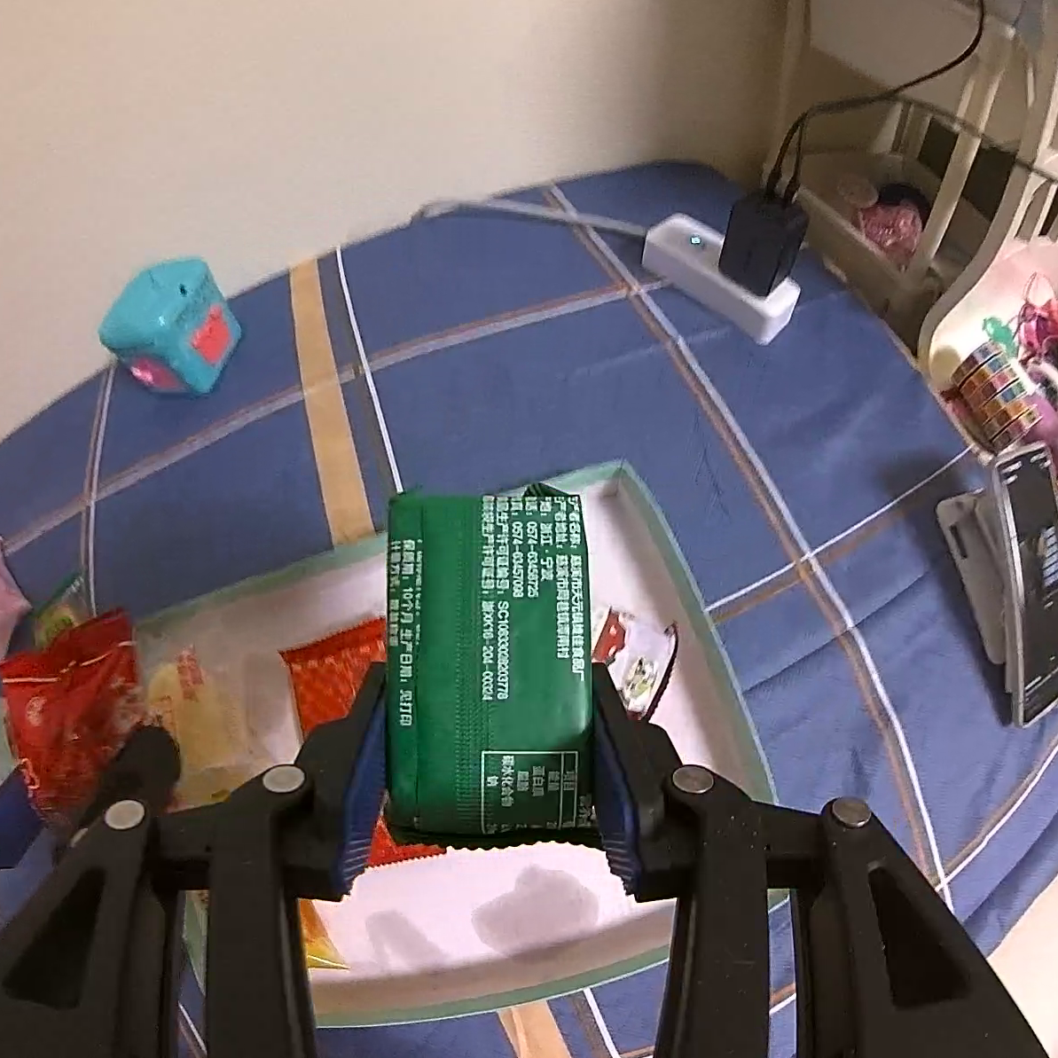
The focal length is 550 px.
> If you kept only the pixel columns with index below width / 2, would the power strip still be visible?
no
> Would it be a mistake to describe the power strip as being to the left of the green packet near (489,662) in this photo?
yes
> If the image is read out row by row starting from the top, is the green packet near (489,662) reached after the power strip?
yes
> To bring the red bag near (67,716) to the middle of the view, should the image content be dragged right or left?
right
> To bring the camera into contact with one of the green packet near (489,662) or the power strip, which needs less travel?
the green packet
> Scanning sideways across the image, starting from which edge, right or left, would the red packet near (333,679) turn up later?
right
